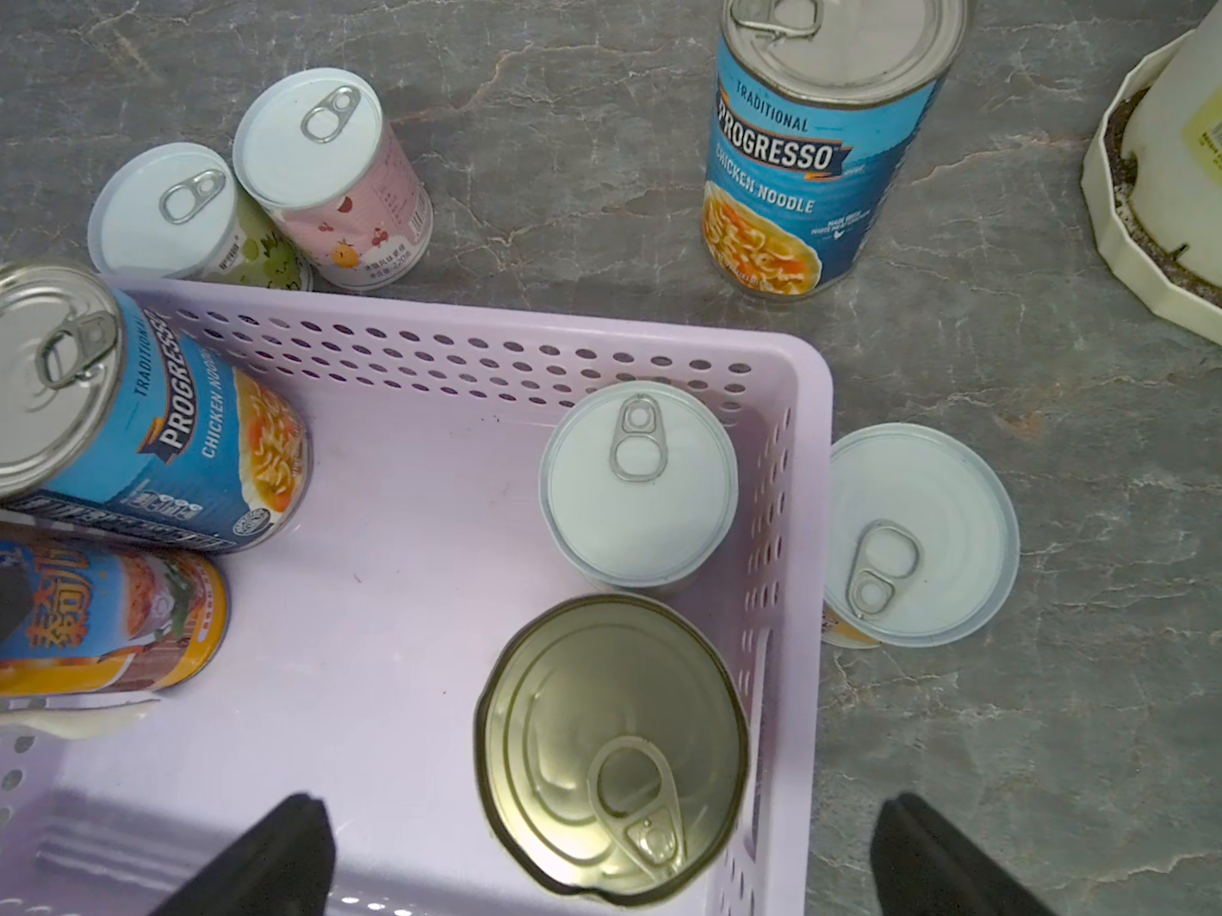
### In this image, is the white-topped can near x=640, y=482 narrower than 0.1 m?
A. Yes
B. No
A. Yes

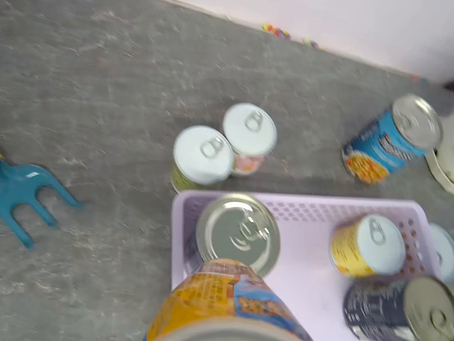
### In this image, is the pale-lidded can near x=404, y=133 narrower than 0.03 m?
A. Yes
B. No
B. No

